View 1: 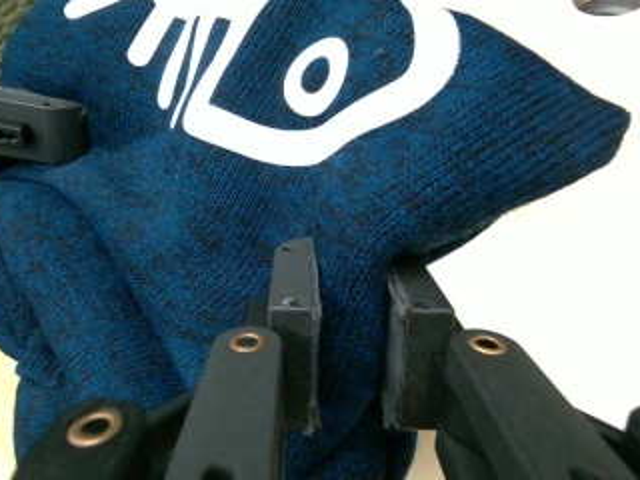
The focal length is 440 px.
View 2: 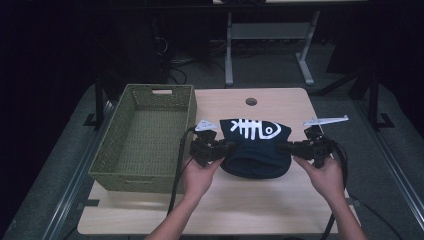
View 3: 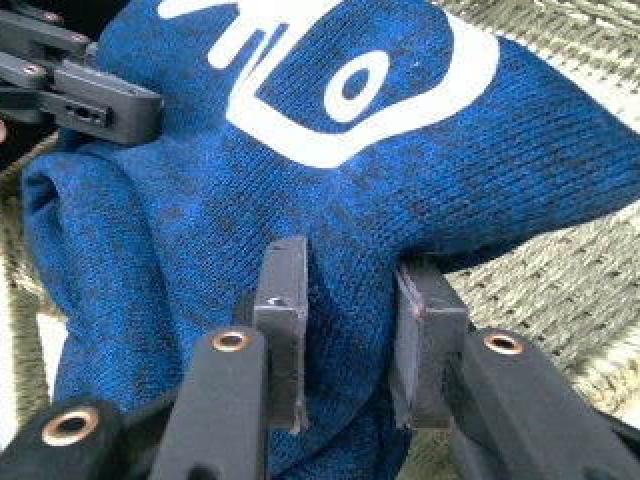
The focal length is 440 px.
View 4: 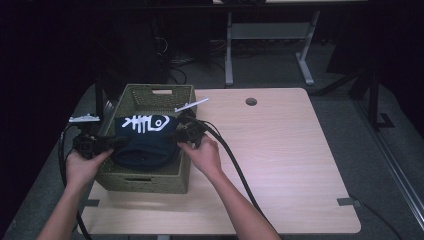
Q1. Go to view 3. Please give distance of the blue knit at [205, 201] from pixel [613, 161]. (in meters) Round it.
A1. about 0.11 metres

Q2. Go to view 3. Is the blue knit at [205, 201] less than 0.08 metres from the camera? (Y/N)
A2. N

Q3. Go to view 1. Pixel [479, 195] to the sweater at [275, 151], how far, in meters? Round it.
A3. about 0.05 metres

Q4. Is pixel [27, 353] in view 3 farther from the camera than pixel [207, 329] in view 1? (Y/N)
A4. Y

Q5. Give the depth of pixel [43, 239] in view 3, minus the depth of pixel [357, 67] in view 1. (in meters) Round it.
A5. 0.08 metres

